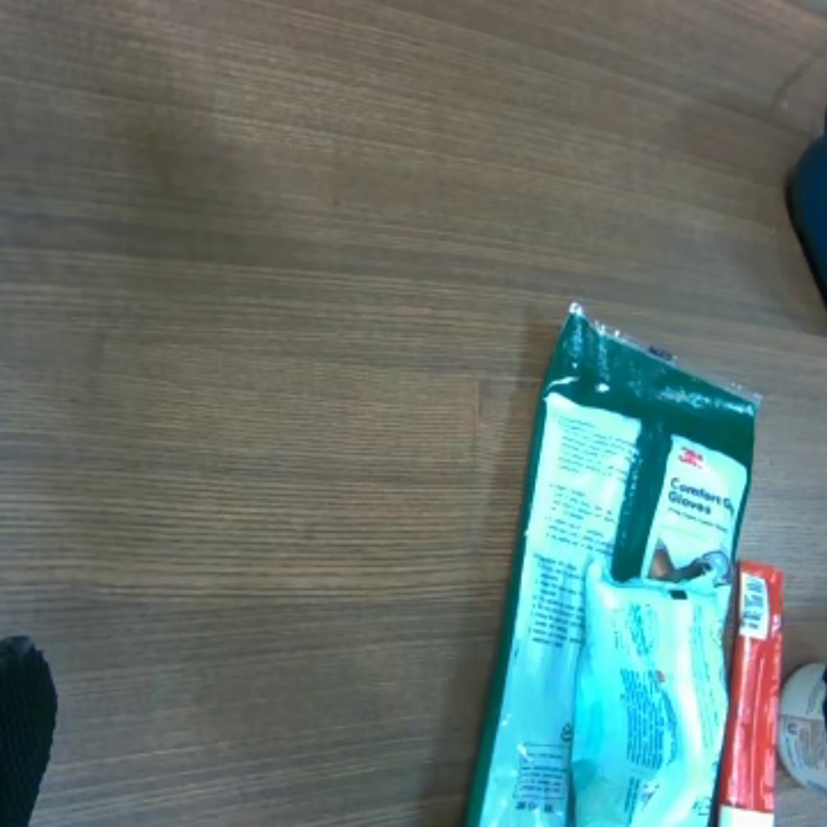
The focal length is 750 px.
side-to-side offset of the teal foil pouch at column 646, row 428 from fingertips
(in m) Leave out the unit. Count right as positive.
0.102
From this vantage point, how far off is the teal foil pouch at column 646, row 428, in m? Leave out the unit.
0.372
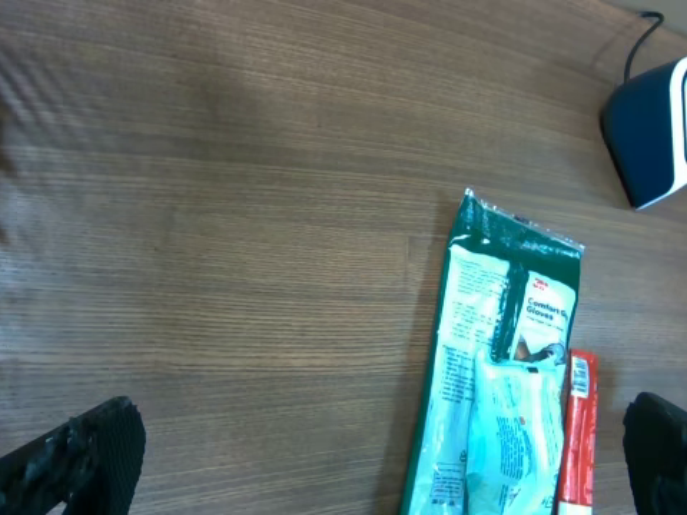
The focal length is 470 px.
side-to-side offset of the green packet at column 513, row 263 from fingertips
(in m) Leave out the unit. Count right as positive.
0.102
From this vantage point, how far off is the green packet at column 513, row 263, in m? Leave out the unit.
0.372
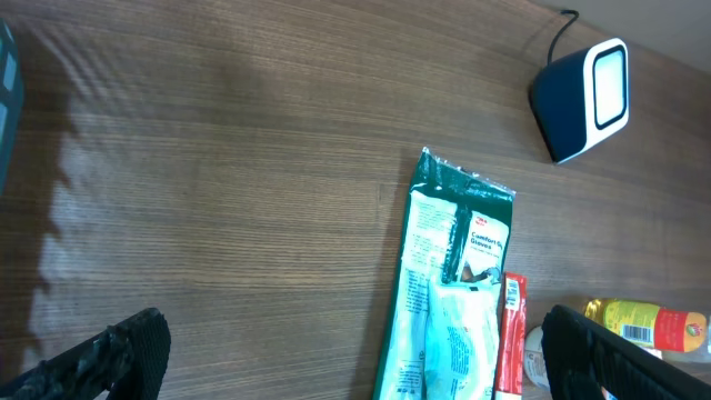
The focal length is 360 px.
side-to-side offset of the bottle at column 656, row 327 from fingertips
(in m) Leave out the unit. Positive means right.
0.313
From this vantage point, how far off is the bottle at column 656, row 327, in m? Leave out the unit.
0.373
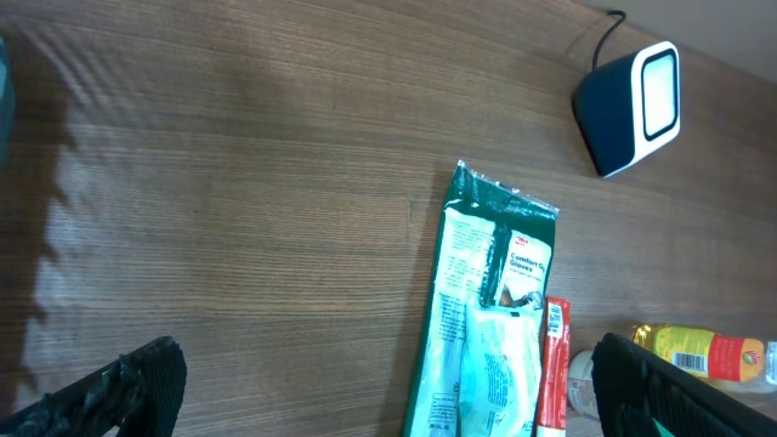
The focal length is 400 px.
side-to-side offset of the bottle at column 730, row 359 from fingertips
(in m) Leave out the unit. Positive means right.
0.317
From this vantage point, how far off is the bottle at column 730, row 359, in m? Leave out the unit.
0.362
